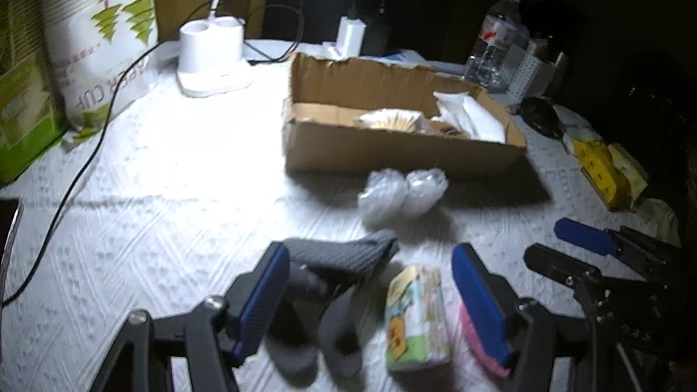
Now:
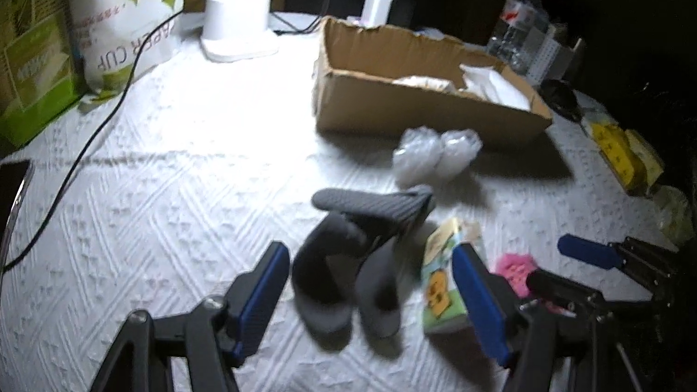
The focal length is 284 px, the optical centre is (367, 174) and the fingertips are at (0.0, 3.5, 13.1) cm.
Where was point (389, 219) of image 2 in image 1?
[347, 271]
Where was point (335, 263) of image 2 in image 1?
[302, 307]
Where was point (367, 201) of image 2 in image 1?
[327, 252]
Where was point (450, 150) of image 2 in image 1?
[415, 192]
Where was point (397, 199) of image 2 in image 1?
[356, 249]
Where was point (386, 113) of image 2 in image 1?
[352, 154]
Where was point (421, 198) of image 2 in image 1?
[381, 246]
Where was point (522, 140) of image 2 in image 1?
[495, 170]
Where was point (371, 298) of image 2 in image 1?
[332, 343]
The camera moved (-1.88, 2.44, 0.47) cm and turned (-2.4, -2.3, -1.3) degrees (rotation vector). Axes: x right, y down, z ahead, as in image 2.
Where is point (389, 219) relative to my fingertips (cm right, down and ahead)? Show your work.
In image 1: (347, 271)
Lens distortion: too large to triangulate
Depth by eye ≈ 15.8 cm
Right of the camera = (x − centre x) × depth ÷ focal length = (389 − 367) × 15.8 ÷ 284 = 1.2 cm
Down from the camera = (y − centre y) × depth ÷ focal length = (219 − 174) × 15.8 ÷ 284 = 2.5 cm
Offset = (right, down, depth) − fingertips = (1.2, 2.5, 15.8) − (0.0, 3.5, 13.1) = (1.2, -1.0, 2.7) cm
Would the fingertips close on that exact spot? no
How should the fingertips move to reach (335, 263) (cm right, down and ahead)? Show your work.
In image 1: (302, 307)
Lens distortion: too large to triangulate
Depth by eye ≈ 17.2 cm
Right of the camera ≈ -2.0 cm
Down from the camera ≈ 5.6 cm
Offset = (right, down, depth) − fingertips = (-2.0, 5.6, 17.2) − (0.0, 3.5, 13.1) = (-2.0, 2.1, 4.1) cm
Would the fingertips close on that exact spot? no
